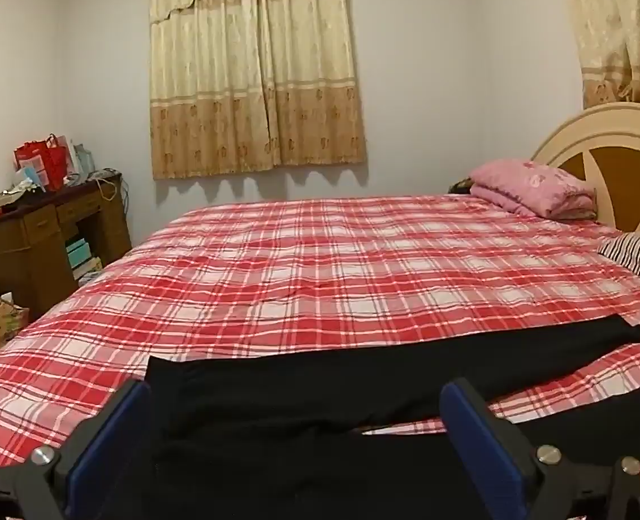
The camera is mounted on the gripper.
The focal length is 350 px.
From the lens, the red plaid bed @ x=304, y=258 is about 83.5 cm away.
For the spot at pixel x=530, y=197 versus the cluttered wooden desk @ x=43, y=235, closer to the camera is the spot at pixel x=530, y=197.
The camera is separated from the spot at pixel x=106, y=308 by 57.0 cm.
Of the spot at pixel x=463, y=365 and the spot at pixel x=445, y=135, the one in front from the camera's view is the spot at pixel x=463, y=365.
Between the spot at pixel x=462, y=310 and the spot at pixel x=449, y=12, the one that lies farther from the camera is the spot at pixel x=449, y=12.
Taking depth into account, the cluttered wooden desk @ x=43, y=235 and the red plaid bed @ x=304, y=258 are 150.3 cm apart.
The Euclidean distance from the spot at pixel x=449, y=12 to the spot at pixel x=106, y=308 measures 265.5 cm.
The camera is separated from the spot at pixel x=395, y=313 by 57.1 cm.
